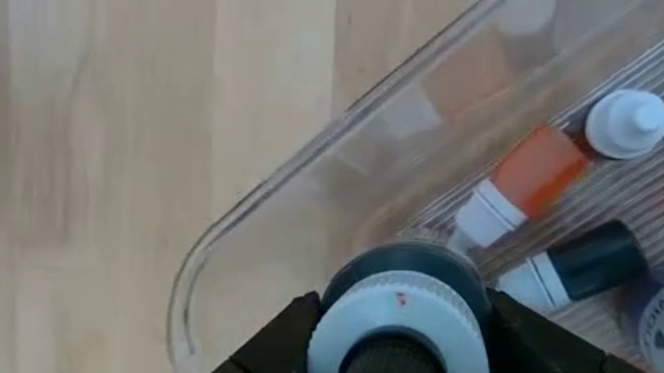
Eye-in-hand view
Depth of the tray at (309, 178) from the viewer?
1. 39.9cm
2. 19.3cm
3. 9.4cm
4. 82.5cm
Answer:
2. 19.3cm
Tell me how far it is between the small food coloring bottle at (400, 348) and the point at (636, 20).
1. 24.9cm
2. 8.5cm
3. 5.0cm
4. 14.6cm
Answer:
4. 14.6cm
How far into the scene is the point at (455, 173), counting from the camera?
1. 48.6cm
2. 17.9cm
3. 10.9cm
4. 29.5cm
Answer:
2. 17.9cm
